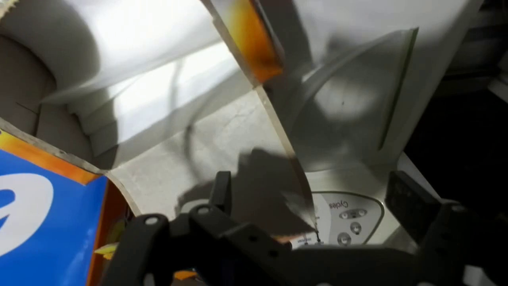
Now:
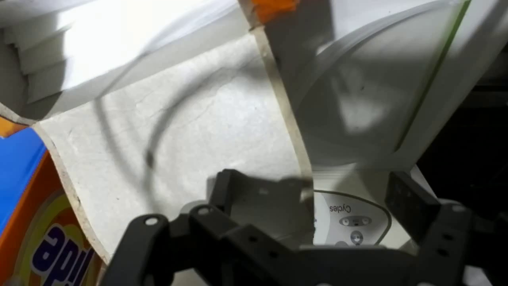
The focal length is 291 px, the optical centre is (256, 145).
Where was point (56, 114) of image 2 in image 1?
[122, 163]
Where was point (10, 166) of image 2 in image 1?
[85, 204]
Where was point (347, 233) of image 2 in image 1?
[347, 225]
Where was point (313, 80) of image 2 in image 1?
[302, 102]
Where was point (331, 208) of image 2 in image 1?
[331, 205]
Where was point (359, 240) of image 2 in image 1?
[358, 229]
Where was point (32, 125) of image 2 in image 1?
[105, 174]
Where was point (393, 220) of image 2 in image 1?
[386, 210]
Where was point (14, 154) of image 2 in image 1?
[86, 195]
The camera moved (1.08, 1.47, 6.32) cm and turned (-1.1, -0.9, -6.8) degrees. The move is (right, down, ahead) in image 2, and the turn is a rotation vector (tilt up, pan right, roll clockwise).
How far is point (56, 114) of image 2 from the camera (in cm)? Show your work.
Same point in image 1: (122, 163)
Lens distortion: small
With the camera's turn undone = (122, 163) rotated by (1.1, 0.9, 6.8) degrees = (127, 142)
Parallax in x = 127 - 56 = 71 px
Pixels from centre = 127 - 256 = -129 px
Depth = (focal length · move right - pixels from centre · move ahead) / parallax = (291 · 1.08 - (-129) · 6.32) / 71 = (314.28 - (-815.28)) / 71 = 1129.56 / 71 = 15.9 cm
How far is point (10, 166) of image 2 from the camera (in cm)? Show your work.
Same point in image 1: (85, 204)
Lens distortion: small
With the camera's turn undone = (85, 204) rotated by (1.1, 0.9, 6.8) degrees = (86, 178)
Parallax in x = 86 - 10 = 76 px
Pixels from centre = 86 - 256 = -170 px
Depth = (focal length · move right - pixels from centre · move ahead) / parallax = (291 · 1.08 - (-170) · 6.32) / 76 = (314.28 - (-1074.4)) / 76 = 1388.68 / 76 = 18.3 cm
